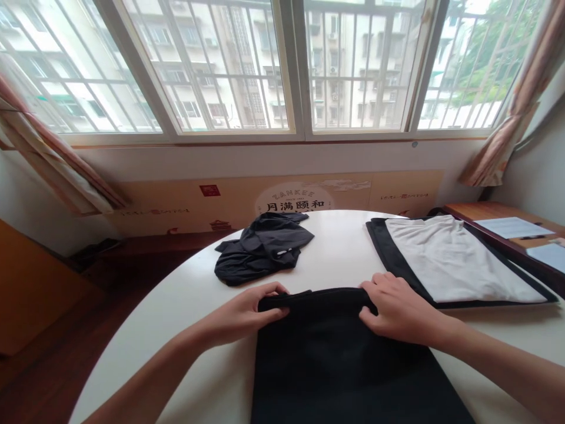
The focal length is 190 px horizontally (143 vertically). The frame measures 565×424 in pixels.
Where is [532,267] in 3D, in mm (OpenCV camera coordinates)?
(1042, 315, 562)

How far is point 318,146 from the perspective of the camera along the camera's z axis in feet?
3.925

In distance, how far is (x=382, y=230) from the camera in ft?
1.591

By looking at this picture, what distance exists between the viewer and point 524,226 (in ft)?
2.456

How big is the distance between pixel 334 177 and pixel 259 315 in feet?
4.004

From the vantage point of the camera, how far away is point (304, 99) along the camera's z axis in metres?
1.066

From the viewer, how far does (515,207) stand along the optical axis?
955 mm

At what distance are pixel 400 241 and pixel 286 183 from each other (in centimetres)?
103.2

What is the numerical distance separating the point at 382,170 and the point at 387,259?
3.723 feet

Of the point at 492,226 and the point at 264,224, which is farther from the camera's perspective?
the point at 492,226

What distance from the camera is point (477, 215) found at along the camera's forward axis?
3.088 ft

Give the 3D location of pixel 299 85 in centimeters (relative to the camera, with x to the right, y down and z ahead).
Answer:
(9.7, -91.2, 103.3)

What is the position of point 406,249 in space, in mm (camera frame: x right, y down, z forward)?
(289, 120, 388)

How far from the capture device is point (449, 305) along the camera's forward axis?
25.1cm

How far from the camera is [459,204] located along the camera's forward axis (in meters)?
1.152

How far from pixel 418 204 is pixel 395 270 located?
1424mm

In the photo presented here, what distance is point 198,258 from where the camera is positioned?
545 mm

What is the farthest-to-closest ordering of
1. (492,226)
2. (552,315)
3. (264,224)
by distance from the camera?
(492,226), (264,224), (552,315)

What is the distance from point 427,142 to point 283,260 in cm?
143.0

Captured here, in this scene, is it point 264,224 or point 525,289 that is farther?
point 264,224

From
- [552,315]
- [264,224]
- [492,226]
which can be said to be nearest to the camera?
[552,315]

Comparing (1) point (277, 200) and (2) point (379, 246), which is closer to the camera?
(2) point (379, 246)

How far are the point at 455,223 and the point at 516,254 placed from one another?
25.39 inches
